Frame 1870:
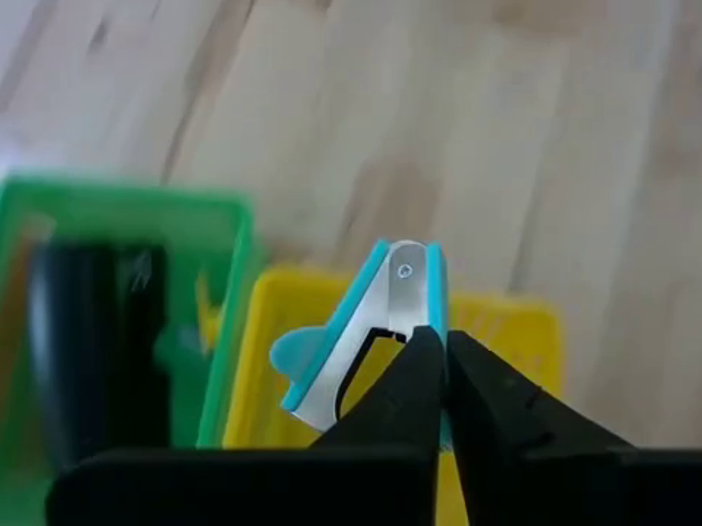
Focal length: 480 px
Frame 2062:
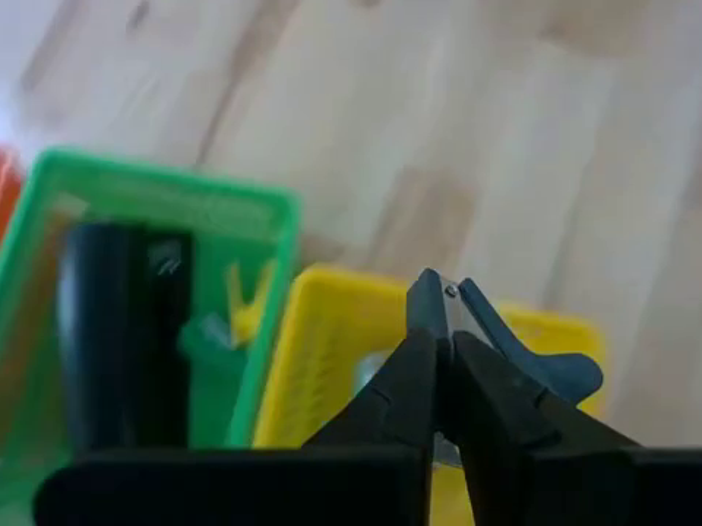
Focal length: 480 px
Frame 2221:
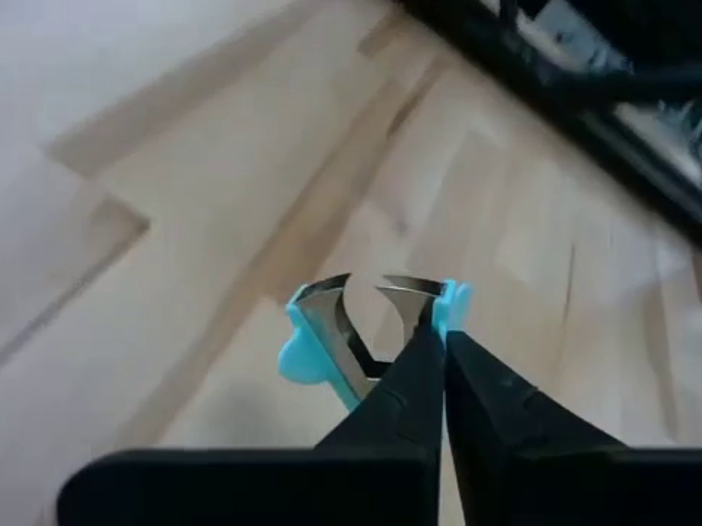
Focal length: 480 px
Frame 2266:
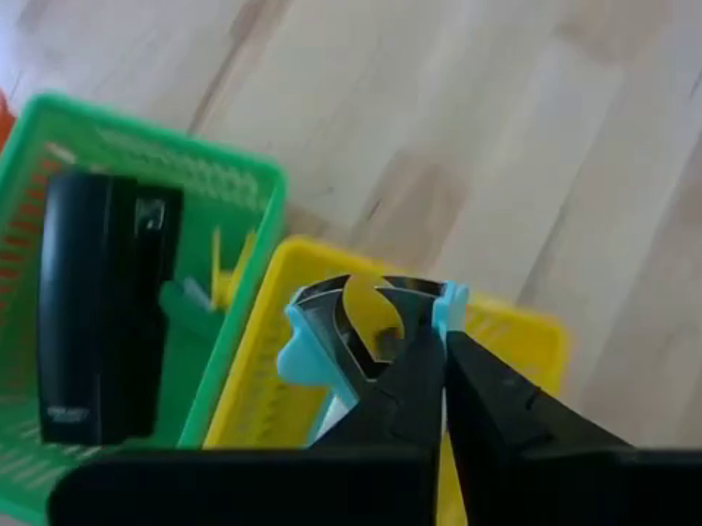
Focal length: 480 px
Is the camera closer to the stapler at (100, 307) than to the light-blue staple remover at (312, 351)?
Nope
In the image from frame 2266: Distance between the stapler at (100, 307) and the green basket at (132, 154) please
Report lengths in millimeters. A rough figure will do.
They're about 73 mm apart.
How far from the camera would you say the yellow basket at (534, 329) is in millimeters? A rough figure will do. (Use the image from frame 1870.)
Around 189 mm.
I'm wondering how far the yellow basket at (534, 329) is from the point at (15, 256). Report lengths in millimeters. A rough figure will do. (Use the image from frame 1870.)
Best guess: 234 mm.
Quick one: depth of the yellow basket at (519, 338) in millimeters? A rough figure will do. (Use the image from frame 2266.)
Looks like 198 mm.
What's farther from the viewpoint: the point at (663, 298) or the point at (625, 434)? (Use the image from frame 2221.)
The point at (663, 298) is further away.
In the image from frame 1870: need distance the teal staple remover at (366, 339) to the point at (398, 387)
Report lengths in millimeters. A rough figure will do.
Close to 46 mm.
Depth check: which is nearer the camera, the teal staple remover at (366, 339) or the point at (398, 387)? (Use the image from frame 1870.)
The closer one is the point at (398, 387).
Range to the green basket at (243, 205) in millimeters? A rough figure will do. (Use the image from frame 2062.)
Roughly 220 mm.
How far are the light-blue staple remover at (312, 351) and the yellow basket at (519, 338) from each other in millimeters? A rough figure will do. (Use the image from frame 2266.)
Approximately 104 mm.
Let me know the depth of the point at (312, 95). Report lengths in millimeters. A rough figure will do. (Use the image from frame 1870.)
The camera is 280 mm from the point at (312, 95).
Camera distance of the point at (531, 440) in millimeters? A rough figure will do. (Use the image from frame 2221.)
That's 58 mm.
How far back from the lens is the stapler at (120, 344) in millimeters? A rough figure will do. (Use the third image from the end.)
Roughly 222 mm.
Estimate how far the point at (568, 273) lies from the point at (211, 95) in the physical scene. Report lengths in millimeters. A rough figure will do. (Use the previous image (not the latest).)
Roughly 221 mm in a straight line.
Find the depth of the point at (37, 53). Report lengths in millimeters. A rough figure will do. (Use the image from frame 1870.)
Depth: 310 mm.
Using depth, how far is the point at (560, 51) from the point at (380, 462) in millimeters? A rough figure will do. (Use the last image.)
Roughly 294 mm in a straight line.
